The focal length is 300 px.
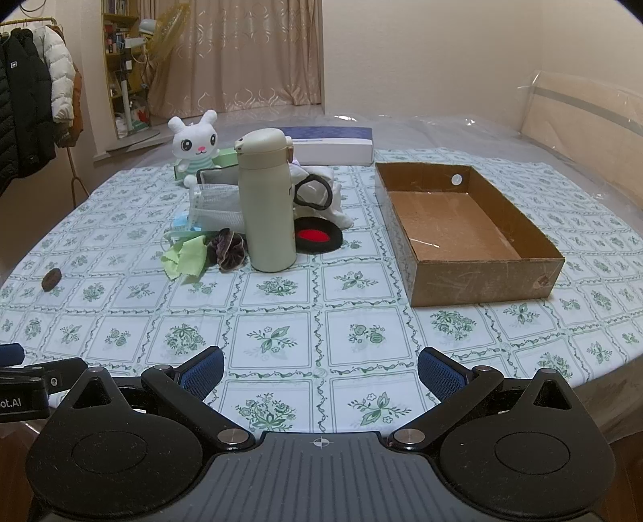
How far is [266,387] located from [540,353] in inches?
11.70

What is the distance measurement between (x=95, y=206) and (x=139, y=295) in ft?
1.645

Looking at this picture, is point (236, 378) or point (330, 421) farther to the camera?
point (236, 378)

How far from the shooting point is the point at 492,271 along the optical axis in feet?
0.994

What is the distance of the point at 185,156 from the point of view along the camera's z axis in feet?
2.095

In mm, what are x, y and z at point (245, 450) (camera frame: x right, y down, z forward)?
(-15, 36, 54)

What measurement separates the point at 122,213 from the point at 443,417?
74.1cm

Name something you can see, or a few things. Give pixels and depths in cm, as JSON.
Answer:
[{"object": "upright bottle", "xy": [267, 201], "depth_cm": 34.7}]

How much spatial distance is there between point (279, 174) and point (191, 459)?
32.9cm

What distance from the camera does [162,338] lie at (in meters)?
0.308

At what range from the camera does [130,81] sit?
1480mm

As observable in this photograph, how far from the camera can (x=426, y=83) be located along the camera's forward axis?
50.28 inches

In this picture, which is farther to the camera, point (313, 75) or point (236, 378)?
point (313, 75)

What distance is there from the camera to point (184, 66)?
1.702 m

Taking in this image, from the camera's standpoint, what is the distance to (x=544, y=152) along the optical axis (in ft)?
3.391

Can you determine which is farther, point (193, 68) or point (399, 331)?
point (193, 68)

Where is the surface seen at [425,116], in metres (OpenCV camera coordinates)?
(0.558, -0.860, 1.367)

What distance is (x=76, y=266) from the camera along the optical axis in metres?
0.425
